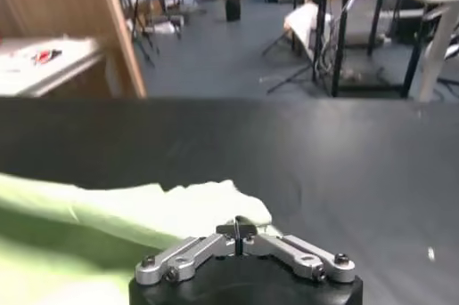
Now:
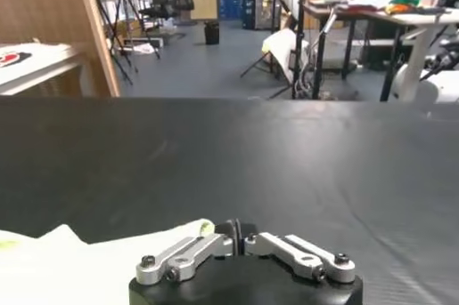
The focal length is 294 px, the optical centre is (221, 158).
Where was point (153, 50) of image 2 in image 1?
[174, 29]
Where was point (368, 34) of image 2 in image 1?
[399, 4]
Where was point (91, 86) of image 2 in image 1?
[115, 77]
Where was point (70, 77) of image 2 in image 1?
[96, 70]
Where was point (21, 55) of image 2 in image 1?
[53, 53]
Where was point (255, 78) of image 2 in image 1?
[276, 56]
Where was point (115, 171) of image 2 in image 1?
[137, 169]
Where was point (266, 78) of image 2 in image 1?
[288, 56]
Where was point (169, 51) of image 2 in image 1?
[190, 29]
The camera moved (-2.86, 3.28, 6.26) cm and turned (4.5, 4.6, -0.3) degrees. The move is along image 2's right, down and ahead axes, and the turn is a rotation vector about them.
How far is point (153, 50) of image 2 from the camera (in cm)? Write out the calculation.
Same point in image 1: (174, 29)
Lens distortion: small
With the camera's turn undone = (174, 29) rotated by (-4.5, -4.6, 0.3) degrees = (152, 54)
Shift in y = 54 - 50 = 4 px, too small to triangulate
Depth by eye ~ 449.6 cm
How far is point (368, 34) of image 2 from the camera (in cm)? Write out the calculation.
Same point in image 1: (399, 4)
Lens distortion: small
With the camera's turn undone = (399, 4) rotated by (-4.5, -4.6, 0.3) degrees = (363, 39)
Shift in x = 363 - 368 = -5 px, too small to triangulate
Depth by eye ~ 339.8 cm
